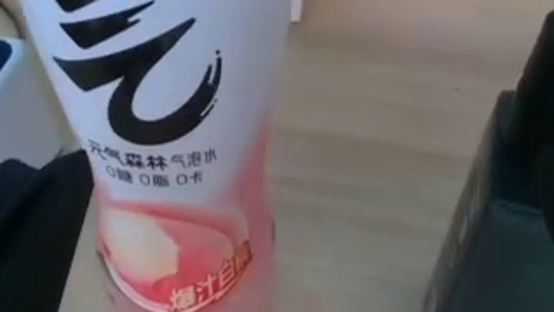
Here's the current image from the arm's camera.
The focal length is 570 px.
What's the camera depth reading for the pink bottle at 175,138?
5.5 inches.
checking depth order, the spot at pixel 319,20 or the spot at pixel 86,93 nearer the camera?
The spot at pixel 86,93.
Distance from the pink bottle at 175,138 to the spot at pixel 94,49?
1.1 inches.
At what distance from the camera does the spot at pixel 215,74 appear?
5.1 inches.
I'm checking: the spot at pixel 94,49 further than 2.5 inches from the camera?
Yes.
